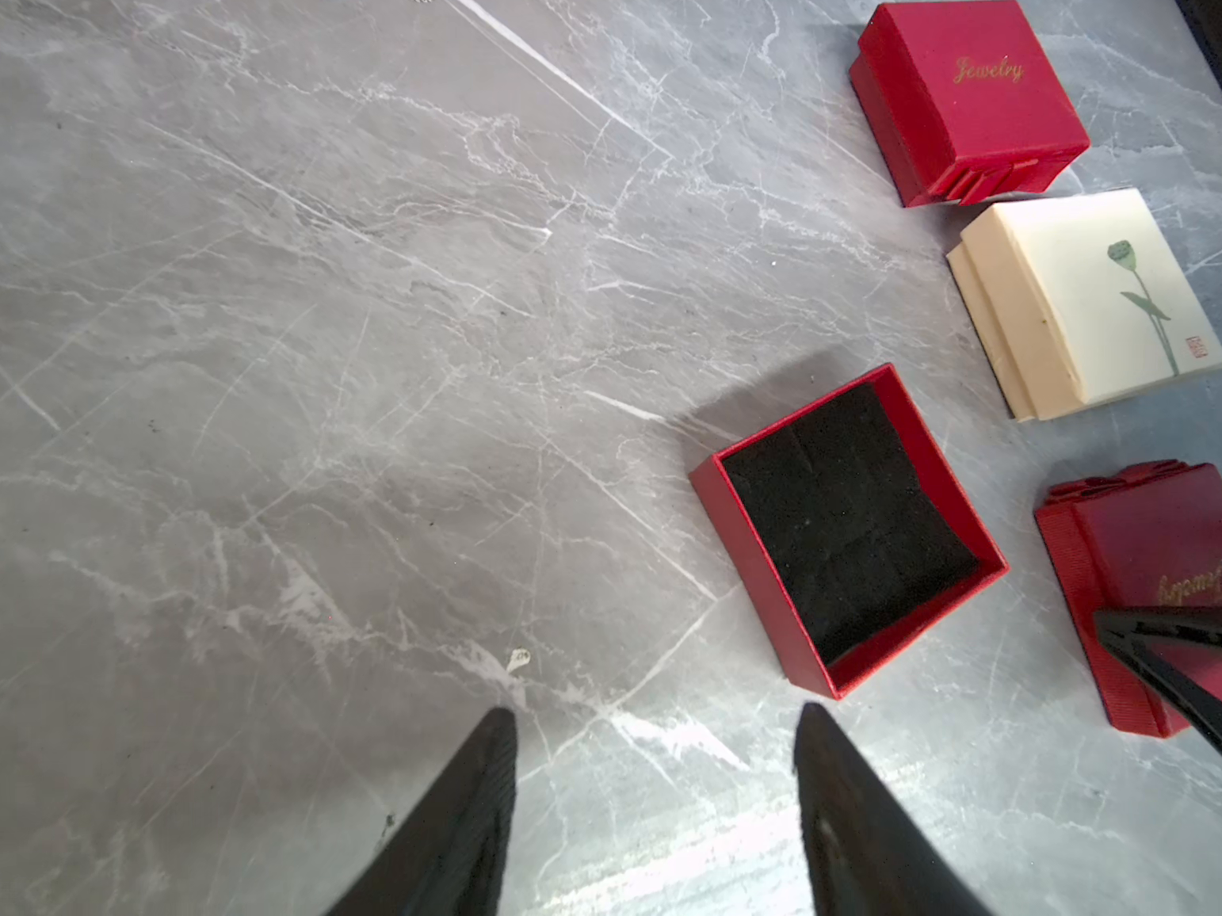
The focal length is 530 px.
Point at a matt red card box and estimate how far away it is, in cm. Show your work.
Pixel: (853, 534)
Edge pixels: (749, 592), (953, 474)
Size in pixels = sqrt((953 - 749)^2 + (592 - 474)^2) = 236 px
Actual size ≈ 9.1 cm
Distance from the camera = focal length * actual size / size in pixels = 530 * 9.1 / 236 = 20.4 cm
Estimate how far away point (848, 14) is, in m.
0.295
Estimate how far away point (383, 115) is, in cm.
21.7
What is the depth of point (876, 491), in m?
0.209
